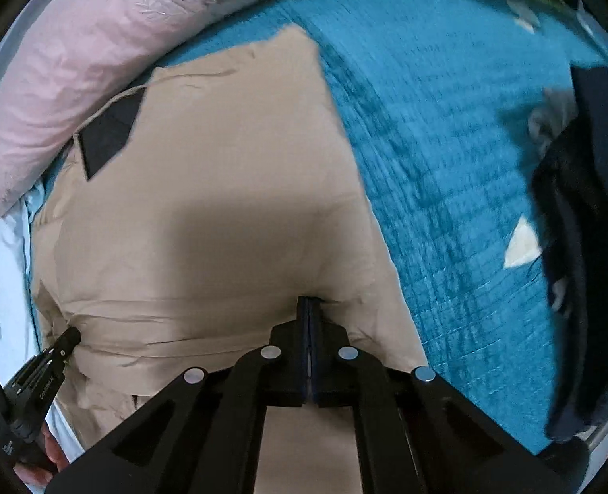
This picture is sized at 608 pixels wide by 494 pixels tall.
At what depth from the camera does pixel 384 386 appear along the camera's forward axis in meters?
0.061

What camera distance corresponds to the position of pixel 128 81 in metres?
0.193

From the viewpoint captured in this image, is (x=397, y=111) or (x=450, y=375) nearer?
(x=450, y=375)

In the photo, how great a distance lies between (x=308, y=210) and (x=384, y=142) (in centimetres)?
7.2

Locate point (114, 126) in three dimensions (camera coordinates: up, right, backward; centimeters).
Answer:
(13.1, -20.7, -18.3)

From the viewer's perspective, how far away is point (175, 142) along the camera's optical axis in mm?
157

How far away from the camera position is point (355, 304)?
0.112 metres

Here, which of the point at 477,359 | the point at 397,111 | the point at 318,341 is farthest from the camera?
the point at 397,111

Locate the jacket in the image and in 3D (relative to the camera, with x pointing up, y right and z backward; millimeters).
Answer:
[226, 183], at (38, -46, -139)

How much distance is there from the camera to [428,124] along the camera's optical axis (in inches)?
5.48

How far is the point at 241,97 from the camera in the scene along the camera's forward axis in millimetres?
152

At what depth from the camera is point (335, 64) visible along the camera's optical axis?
0.518 ft

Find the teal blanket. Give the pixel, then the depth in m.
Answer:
[465, 143], 0.133 m

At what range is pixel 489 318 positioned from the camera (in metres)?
0.117

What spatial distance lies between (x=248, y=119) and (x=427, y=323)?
170mm

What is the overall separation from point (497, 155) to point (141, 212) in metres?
0.264

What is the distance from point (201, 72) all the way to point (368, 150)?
170mm

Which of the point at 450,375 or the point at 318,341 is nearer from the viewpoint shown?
the point at 318,341

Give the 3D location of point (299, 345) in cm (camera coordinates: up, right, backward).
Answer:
(-3.6, -0.2, -8.5)
